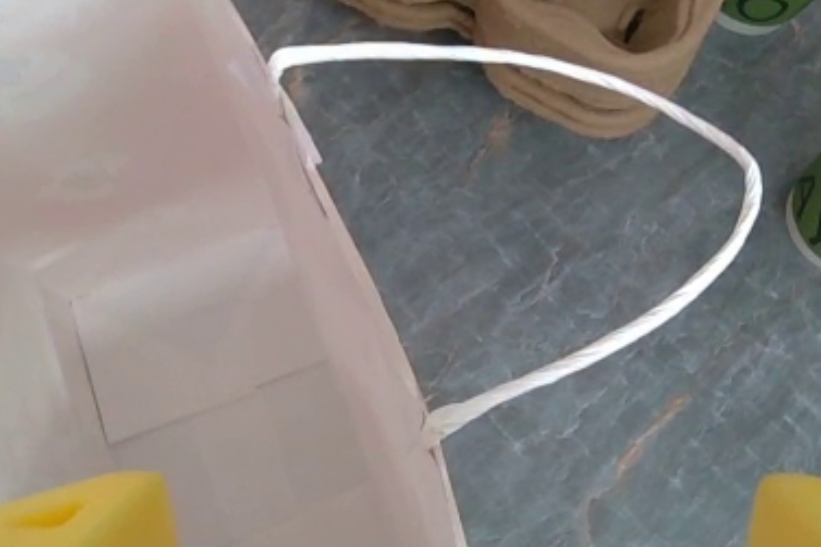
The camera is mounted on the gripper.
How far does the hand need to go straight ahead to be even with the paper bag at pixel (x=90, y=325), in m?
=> 0.27 m or so.
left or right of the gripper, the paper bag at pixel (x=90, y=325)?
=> That's left.
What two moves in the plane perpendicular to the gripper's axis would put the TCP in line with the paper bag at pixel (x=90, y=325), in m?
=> The gripper should go 0.18 m left and 0.16 m down.
